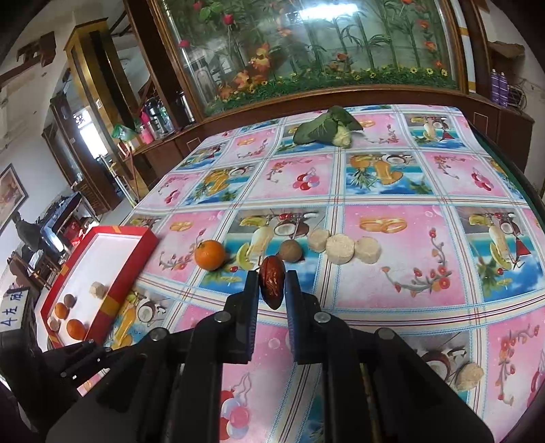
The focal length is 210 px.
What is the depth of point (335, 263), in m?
0.189
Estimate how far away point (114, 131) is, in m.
1.417
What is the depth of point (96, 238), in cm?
38.0
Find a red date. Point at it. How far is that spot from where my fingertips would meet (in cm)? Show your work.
Where the fingertips would meet: at (271, 282), depth ≈ 12.9 cm
Red date: at (271, 290), depth ≈ 11.6 cm
Forward = object depth - fingertip depth = 11.6 - 12.9 = -1.3 cm
Right of the fingertips ≈ 0.0 cm
Down from the fingertips ≈ 0.1 cm
Distance = √(forward² + right² + down²) = √((-1.3)² + 0.0² + 0.1²) = 1.3 cm
